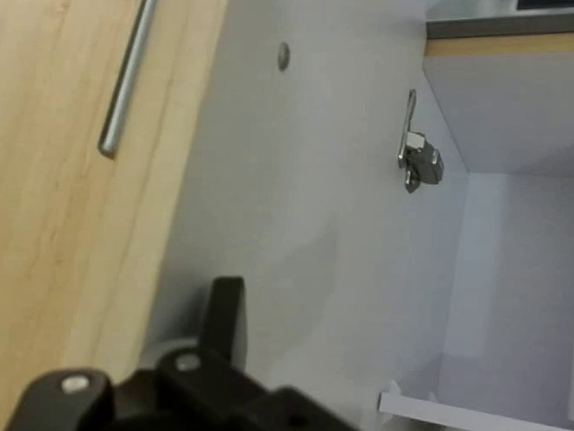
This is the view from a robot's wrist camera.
1. What's the distance from my viewpoint to the spot at (257, 408)?
A) 0.041 meters
B) 0.141 meters
C) 0.062 meters
D) 0.093 meters
D) 0.093 meters
2. What's the distance from my viewpoint to the spot at (436, 35)?
A) 0.540 meters
B) 0.248 meters
A) 0.540 meters
3. What's the distance from my viewpoint to the spot at (519, 308)?
A) 0.700 meters
B) 0.481 meters
C) 0.331 meters
A) 0.700 meters
4. What's the distance from my viewpoint to the spot at (496, 313)?
A) 0.706 meters
B) 1.029 meters
C) 0.484 meters
A) 0.706 meters
